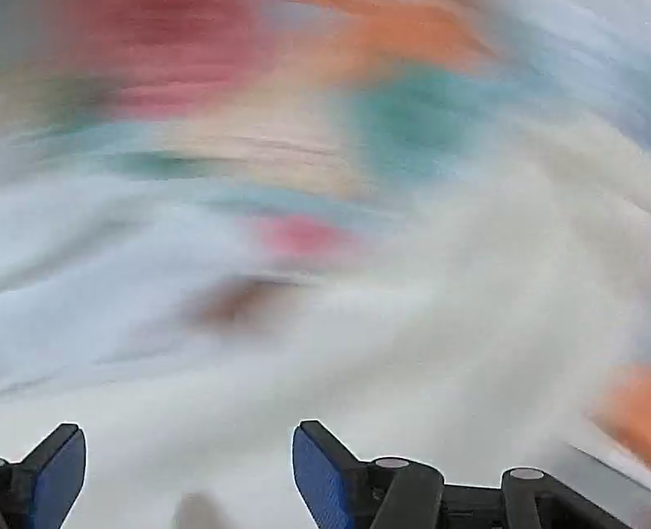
Is the spot at pixel (486,316) further away from the camera than the spot at pixel (379,189)? Reply YES or NO. NO.
Can you tell how far the spot at pixel (544,163) is from the camera? [centimetres] Digits only. 28.5
What's the range from the camera to the spot at pixel (362,88)? [centimetres] Digits only. 36.5
